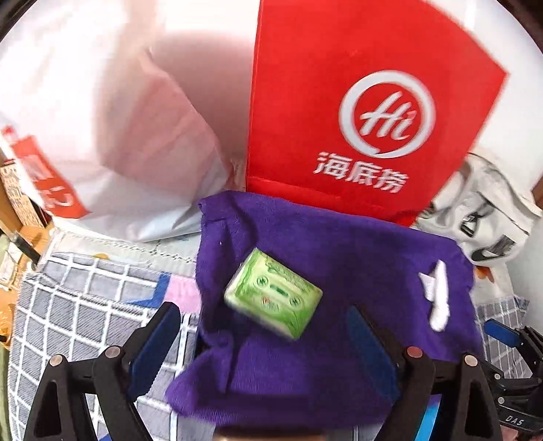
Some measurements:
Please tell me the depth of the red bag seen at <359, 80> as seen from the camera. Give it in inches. 5.3 in.
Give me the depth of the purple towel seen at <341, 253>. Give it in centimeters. 24.8 cm.
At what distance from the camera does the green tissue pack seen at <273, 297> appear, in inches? 7.0 in.
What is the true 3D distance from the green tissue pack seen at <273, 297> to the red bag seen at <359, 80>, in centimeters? 18.5 cm.
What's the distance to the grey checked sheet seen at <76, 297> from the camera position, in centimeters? 16.4 cm.
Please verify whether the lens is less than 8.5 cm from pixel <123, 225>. Nope.
